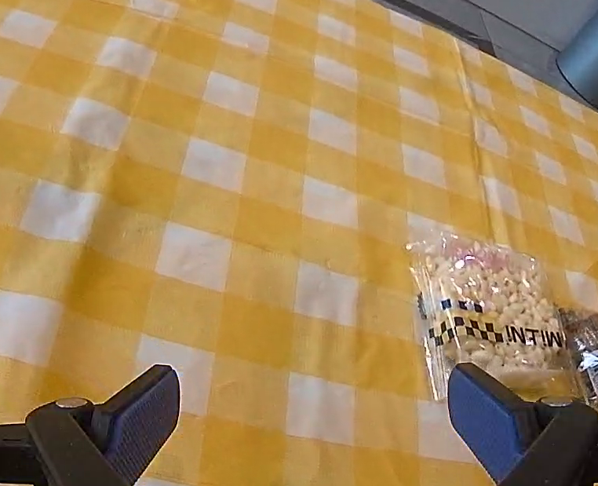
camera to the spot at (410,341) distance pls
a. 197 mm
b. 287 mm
b.
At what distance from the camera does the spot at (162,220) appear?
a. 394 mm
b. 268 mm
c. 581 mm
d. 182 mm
b.
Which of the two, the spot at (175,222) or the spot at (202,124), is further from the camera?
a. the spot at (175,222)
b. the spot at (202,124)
b.
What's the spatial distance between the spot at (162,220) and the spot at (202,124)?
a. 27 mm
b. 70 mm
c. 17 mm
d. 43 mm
b.
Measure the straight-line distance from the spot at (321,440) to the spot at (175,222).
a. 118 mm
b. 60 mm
a.
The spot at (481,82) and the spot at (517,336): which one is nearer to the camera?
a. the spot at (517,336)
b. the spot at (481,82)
a.
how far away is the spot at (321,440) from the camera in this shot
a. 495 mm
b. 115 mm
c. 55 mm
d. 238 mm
d.
